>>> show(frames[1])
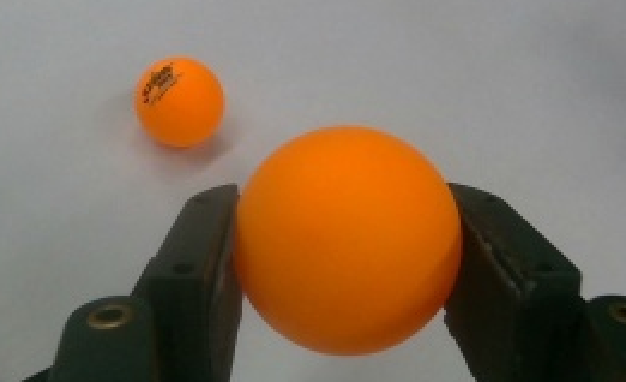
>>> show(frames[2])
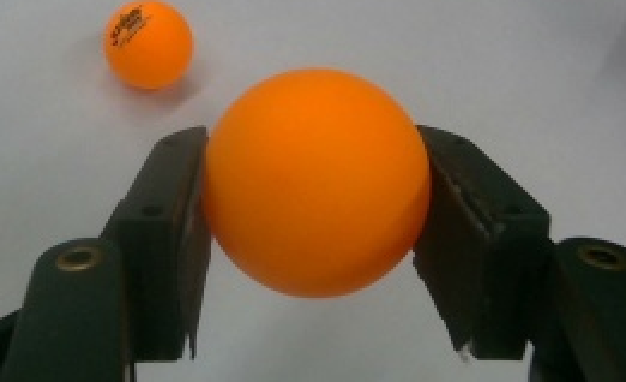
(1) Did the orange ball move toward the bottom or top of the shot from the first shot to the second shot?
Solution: top
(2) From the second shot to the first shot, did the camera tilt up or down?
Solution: up
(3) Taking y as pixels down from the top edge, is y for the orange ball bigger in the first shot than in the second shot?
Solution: yes
